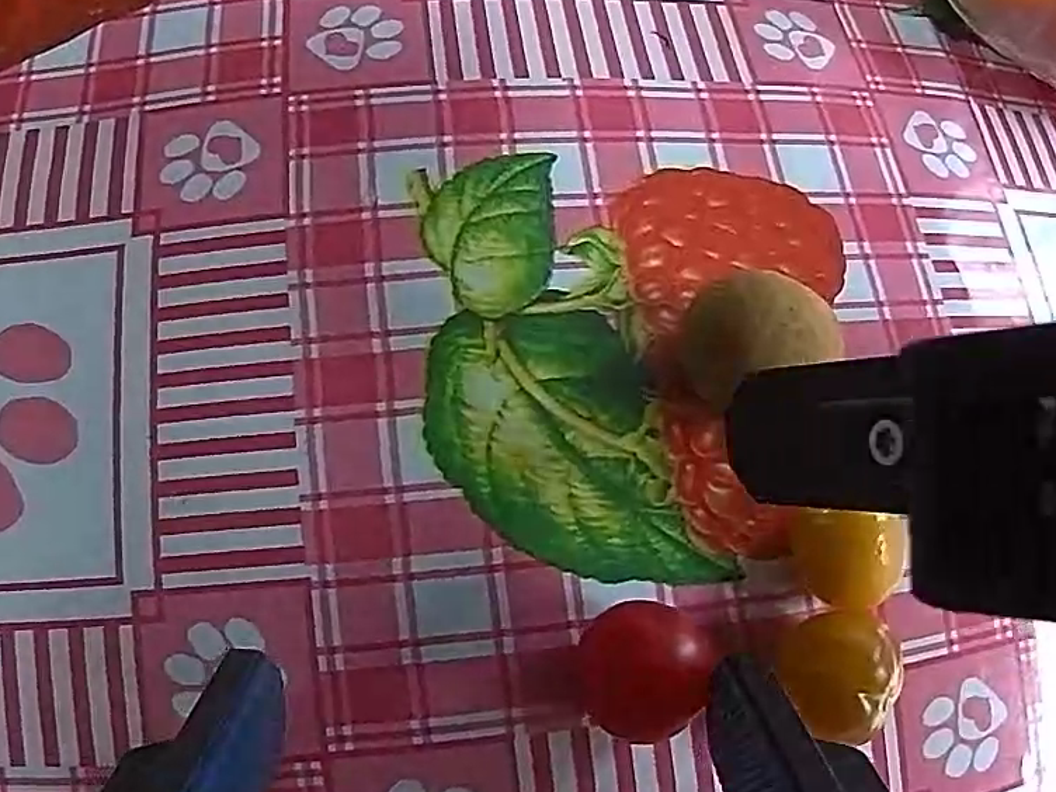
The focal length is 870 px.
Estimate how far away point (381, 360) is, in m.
0.146
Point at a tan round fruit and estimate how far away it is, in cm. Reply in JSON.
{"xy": [754, 322], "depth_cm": 13.1}
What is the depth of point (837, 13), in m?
0.180
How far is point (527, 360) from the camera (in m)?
0.148
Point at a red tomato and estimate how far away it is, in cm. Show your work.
Position in the image: (645, 657)
Opposite edges: (625, 739), (661, 603)
Size in pixels = √((661 - 625)² + (739 - 603)²) = 141 px
Actual size ≈ 2.1 cm
Distance from the camera = focal length · actual size / size in pixels = 870 · 2.1 / 141 = 13.0 cm
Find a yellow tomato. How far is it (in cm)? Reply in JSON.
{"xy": [840, 663], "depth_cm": 12.2}
